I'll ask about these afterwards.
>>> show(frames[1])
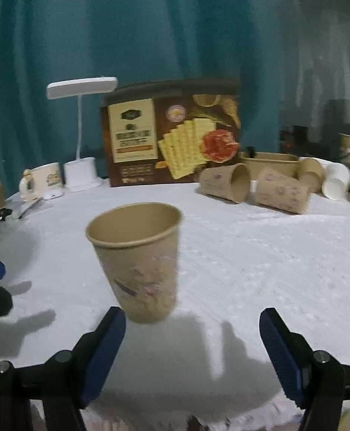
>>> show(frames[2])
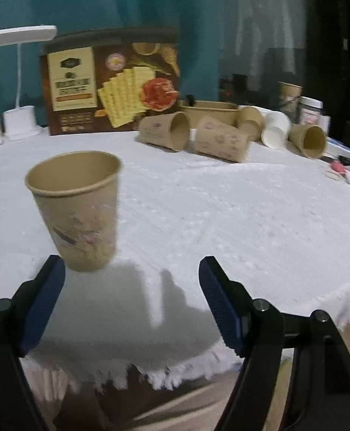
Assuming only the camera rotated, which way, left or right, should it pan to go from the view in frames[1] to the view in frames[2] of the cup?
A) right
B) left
A
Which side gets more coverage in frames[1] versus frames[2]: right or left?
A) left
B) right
A
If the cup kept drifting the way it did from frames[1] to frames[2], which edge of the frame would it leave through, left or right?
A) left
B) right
A
